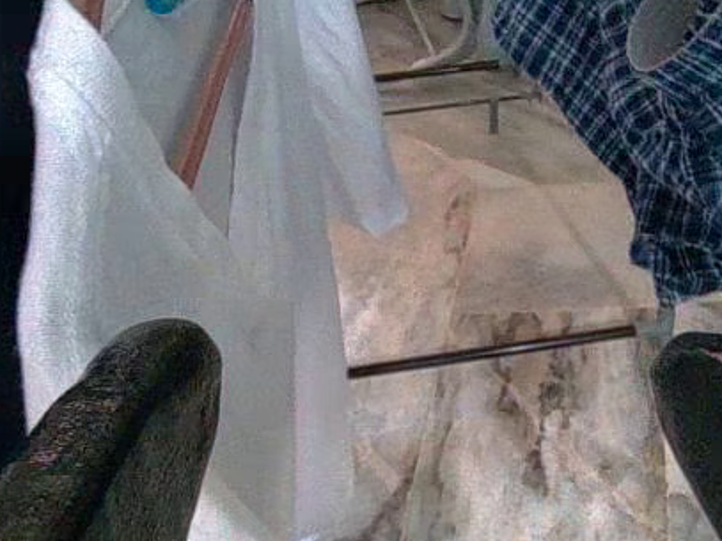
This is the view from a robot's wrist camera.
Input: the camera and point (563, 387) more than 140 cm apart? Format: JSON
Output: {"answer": false}
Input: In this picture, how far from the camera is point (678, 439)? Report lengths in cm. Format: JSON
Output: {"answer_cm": 9.5}
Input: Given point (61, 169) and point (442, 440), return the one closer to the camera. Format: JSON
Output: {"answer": "point (61, 169)"}
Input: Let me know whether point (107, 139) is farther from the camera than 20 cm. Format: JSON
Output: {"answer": false}
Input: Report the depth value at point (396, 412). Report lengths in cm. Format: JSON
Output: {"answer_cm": 96.1}
